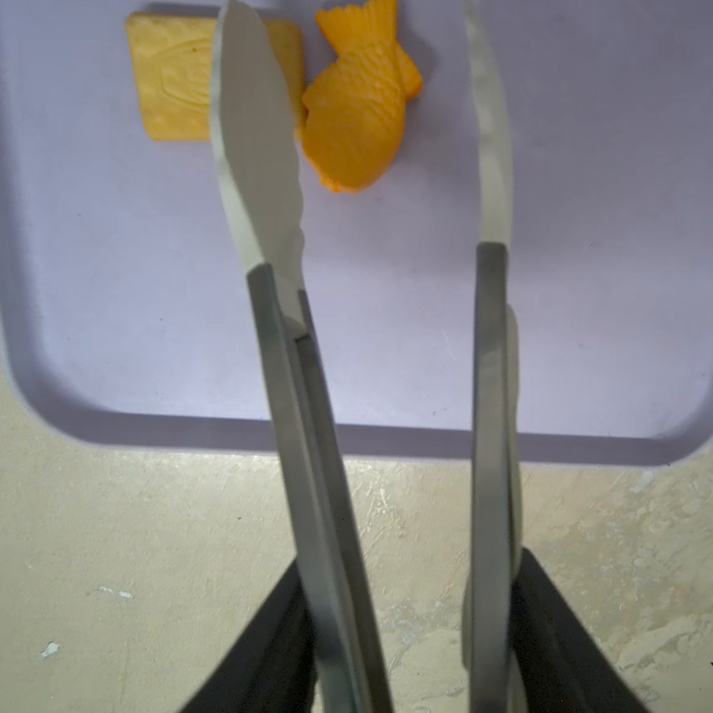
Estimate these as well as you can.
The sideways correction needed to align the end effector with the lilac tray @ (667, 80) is 9.9 centimeters right.
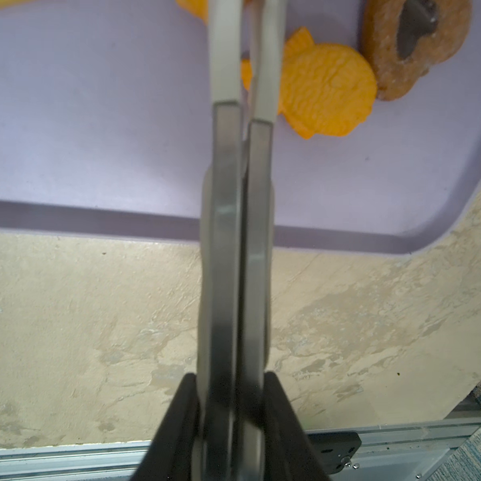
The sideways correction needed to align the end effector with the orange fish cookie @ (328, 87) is 4.2 centimeters right.
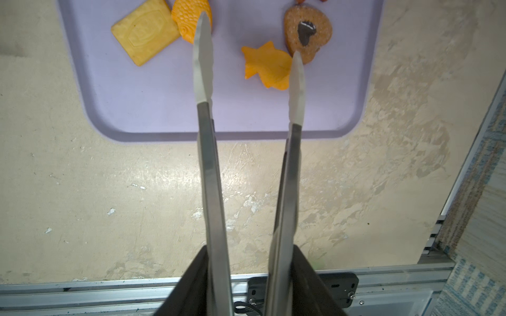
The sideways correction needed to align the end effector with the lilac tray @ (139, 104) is 12.5 centimeters left.
